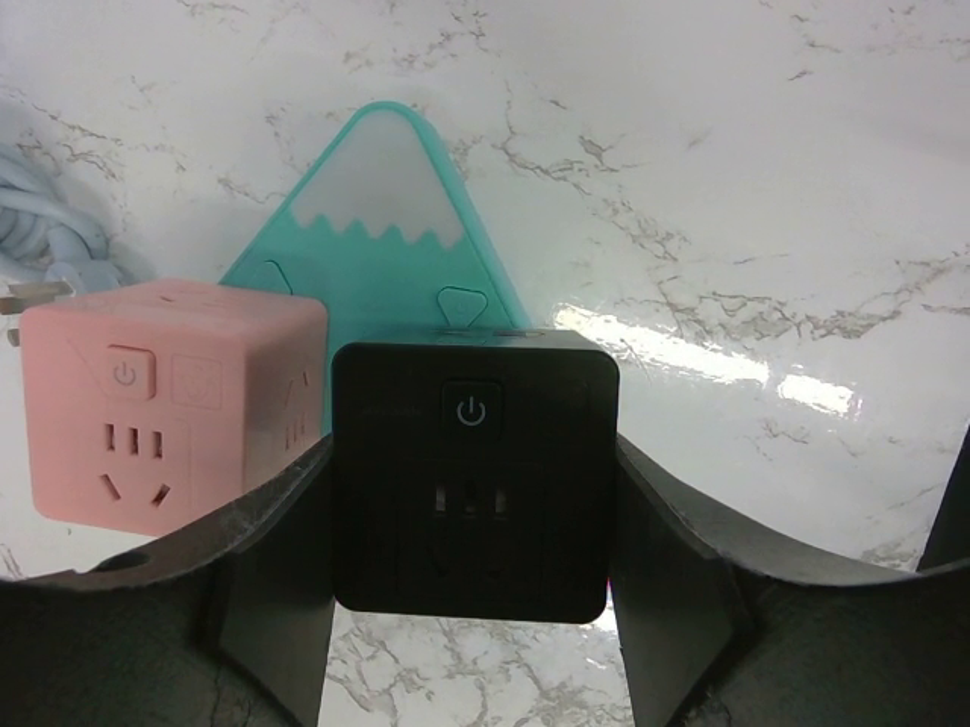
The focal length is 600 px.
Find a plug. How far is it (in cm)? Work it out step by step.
Pixel: (476, 435)
Opposite edges: (333, 472), (612, 477)
Size in the image = sqrt((612 - 333)^2 + (477 - 472)^2) = 279 px
True size: about 5.8 cm
Distance = focal length * true size / size in the image = 600 * 5.8 / 279 = 12.5 cm
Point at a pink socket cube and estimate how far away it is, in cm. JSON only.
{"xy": [173, 393], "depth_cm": 14.8}
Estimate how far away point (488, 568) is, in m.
0.123
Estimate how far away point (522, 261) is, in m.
0.232
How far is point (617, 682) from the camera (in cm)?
23.7
